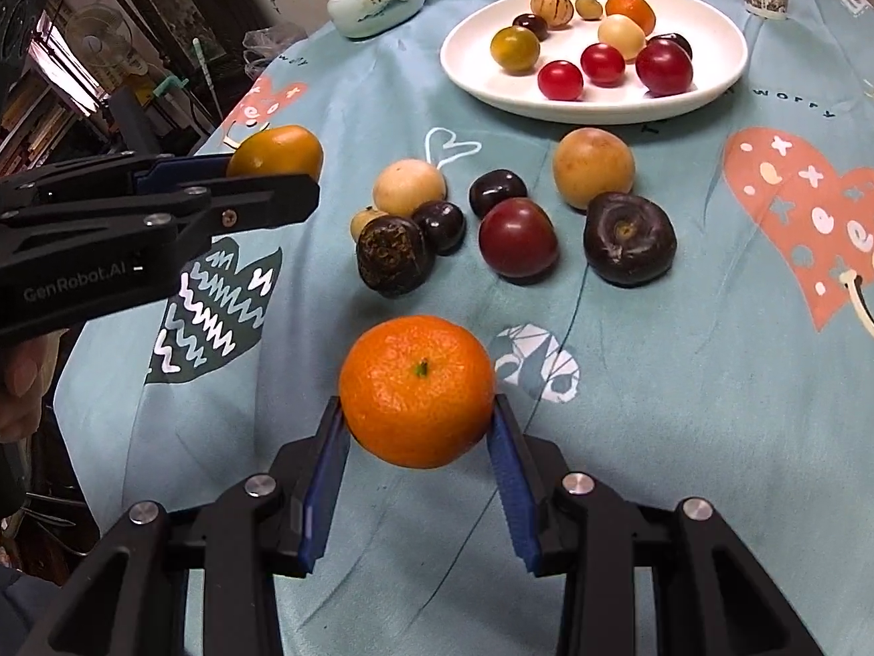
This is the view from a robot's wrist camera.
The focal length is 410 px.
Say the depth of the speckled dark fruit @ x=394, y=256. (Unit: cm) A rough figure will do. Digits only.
21
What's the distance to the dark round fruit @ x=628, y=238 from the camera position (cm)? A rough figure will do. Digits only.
17
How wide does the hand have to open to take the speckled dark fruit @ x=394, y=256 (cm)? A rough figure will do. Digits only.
4
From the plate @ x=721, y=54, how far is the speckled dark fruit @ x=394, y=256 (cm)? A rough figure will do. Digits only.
30
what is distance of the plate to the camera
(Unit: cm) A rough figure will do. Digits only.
21
